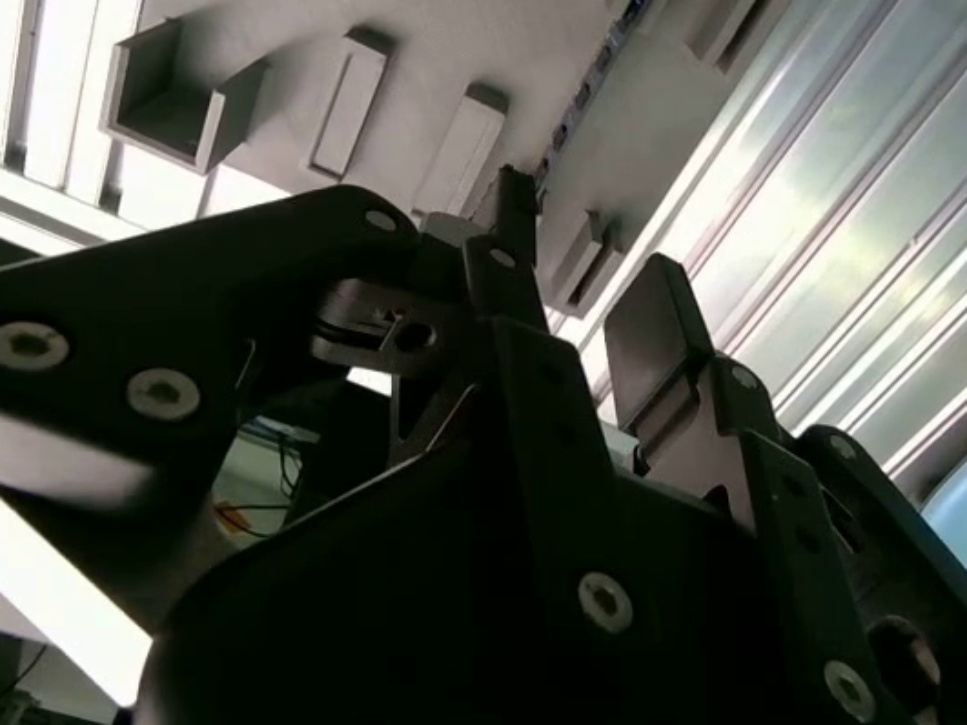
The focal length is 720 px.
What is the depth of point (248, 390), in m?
0.090
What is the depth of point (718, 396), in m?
0.113
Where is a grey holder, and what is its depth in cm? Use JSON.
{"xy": [190, 124], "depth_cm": 26.7}
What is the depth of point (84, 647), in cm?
6.4
